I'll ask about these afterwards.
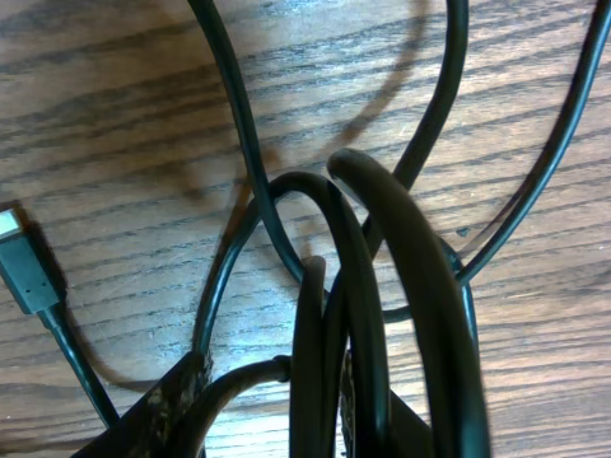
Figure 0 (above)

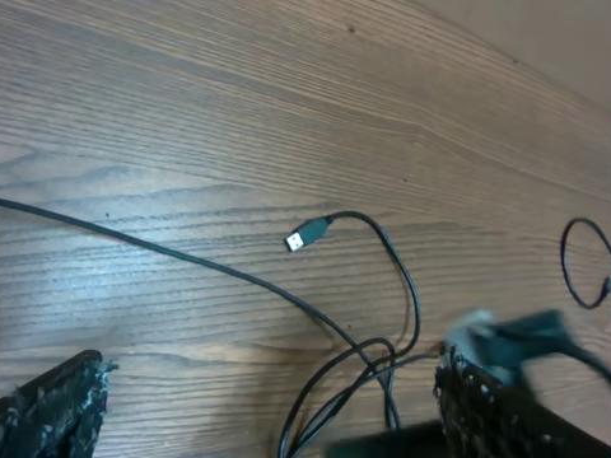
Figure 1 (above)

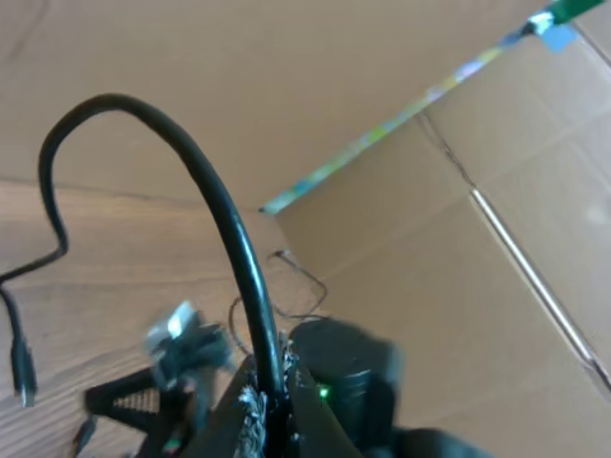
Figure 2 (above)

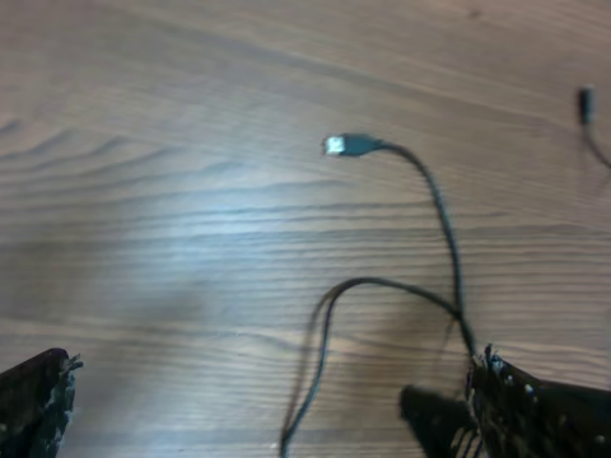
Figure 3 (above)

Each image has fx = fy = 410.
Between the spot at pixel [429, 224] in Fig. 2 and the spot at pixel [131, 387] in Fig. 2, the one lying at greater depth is the spot at pixel [429, 224] in Fig. 2.
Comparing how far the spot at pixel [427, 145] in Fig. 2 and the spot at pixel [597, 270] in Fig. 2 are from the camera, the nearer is the spot at pixel [597, 270] in Fig. 2.
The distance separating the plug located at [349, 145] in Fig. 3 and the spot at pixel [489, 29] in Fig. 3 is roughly 7.8 in.
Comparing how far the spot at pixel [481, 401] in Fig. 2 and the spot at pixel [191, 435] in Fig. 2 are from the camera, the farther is the spot at pixel [481, 401] in Fig. 2.
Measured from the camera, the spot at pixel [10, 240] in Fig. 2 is 18.6 in away.
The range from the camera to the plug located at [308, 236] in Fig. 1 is 13.8 in.
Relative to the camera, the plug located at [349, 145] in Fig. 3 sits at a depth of 13.3 in.
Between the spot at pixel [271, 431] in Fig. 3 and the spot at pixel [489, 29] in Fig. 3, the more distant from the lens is the spot at pixel [489, 29] in Fig. 3.
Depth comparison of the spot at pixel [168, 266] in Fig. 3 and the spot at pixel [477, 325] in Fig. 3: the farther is the spot at pixel [477, 325] in Fig. 3.
